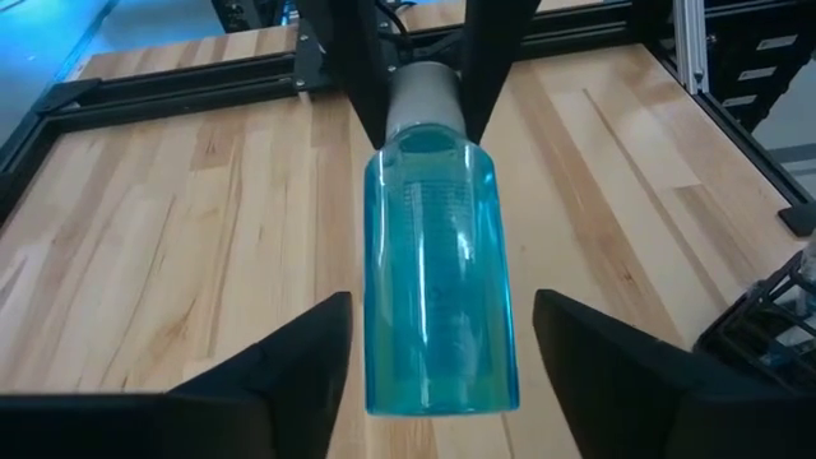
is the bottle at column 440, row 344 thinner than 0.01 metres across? no
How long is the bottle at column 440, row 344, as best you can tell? The longest visible dimension of the bottle at column 440, row 344 is 0.089 metres.
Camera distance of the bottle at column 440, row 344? By my estimate, the bottle at column 440, row 344 is 0.089 metres from the camera.
